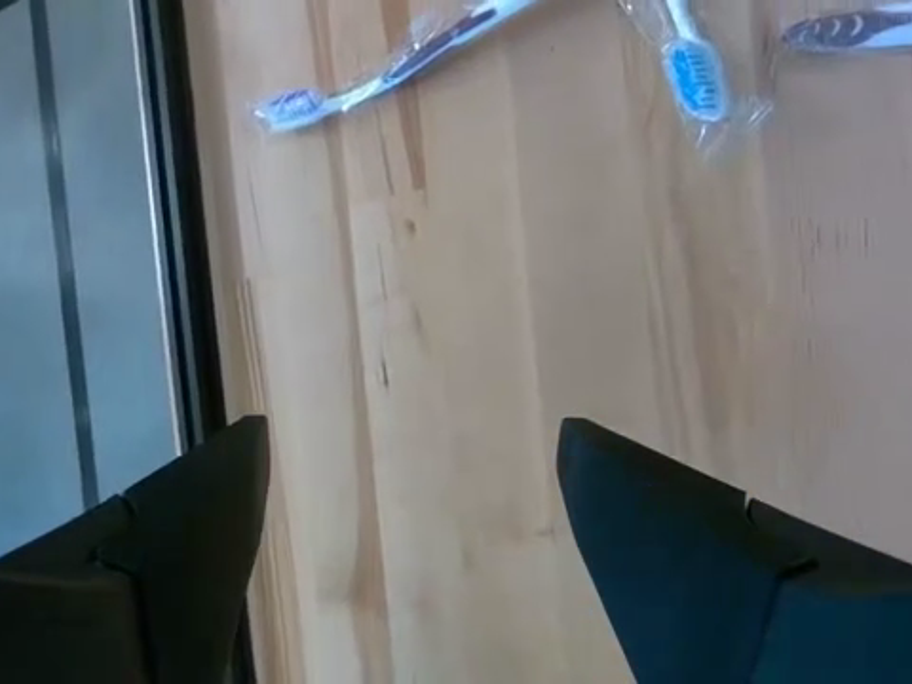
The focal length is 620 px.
Query: How far forward along the tool axis does the toothbrush located at 692,59 sit relative to the gripper's fingertips?
A) 253 mm
B) 429 mm
C) 149 mm
Result: C
Query: Lateral offset, tool tip to the toothbrush located at 692,59?
A) 108 mm to the right
B) 108 mm to the left
Result: A
